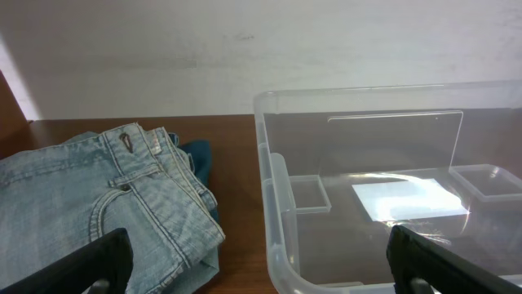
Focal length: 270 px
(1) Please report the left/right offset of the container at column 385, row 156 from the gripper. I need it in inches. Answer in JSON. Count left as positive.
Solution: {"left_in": -7.6}
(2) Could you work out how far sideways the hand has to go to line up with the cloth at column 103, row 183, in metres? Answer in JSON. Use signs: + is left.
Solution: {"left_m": 0.161}
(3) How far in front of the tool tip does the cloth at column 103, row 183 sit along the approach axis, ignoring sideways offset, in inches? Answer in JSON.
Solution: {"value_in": 6.0}
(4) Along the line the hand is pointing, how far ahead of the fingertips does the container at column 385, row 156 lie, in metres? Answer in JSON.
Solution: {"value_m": 0.299}
